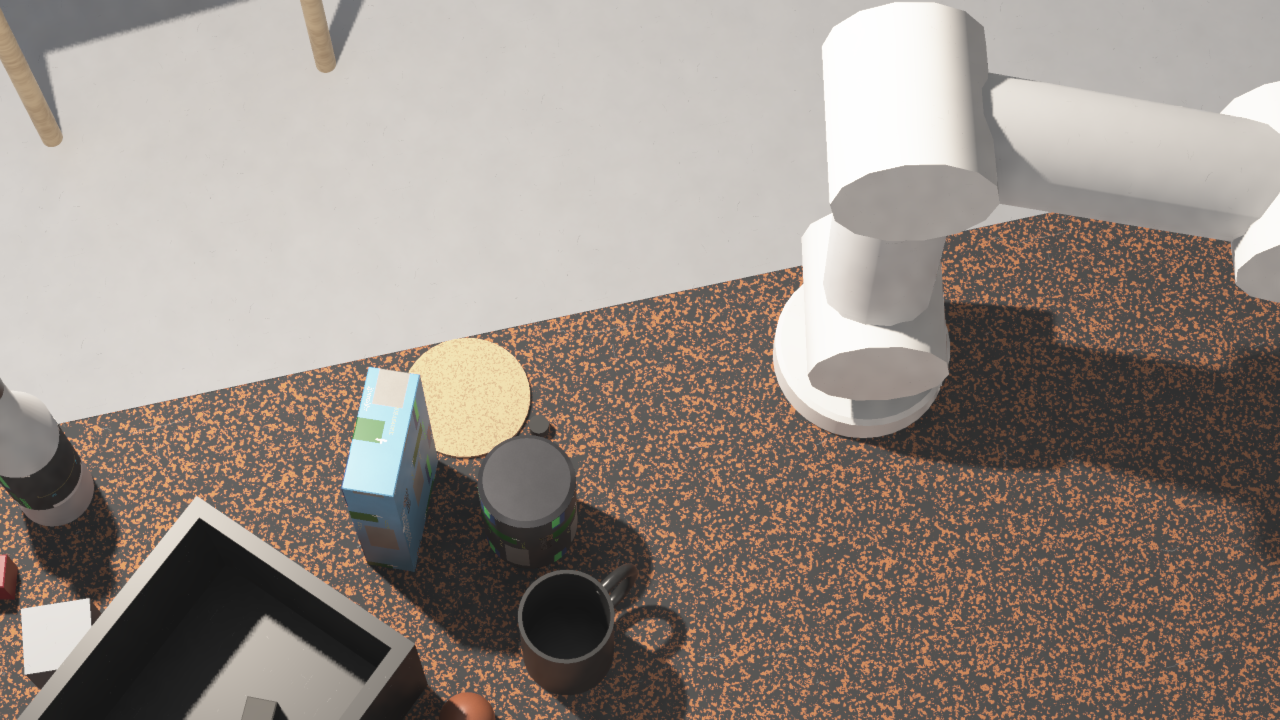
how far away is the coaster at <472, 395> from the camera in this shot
5.6 feet.

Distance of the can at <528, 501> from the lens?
5.1 feet.

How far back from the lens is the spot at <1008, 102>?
4.4 feet.

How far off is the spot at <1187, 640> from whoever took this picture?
5.3 feet.

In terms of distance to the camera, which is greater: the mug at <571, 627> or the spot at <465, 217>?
The spot at <465, 217>.

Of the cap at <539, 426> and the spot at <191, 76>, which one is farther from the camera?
The spot at <191, 76>.

